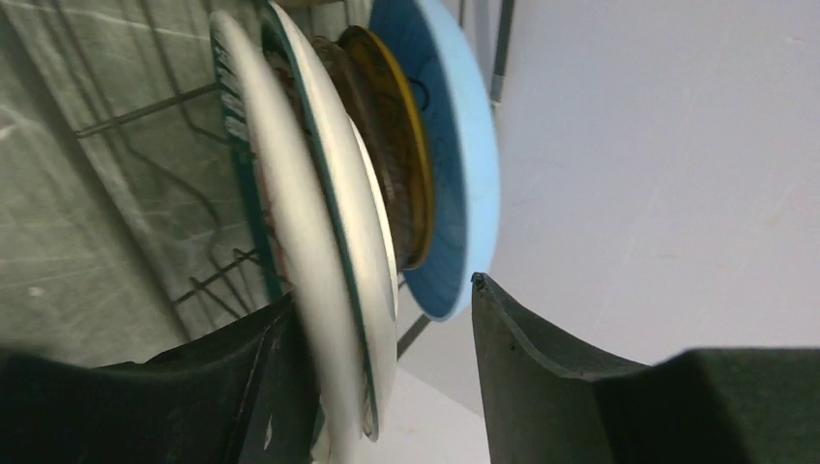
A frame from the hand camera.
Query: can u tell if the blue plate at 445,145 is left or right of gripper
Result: Should be right.
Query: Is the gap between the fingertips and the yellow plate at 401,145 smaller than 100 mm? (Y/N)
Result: Y
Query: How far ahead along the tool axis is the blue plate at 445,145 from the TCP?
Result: 62 mm or so.
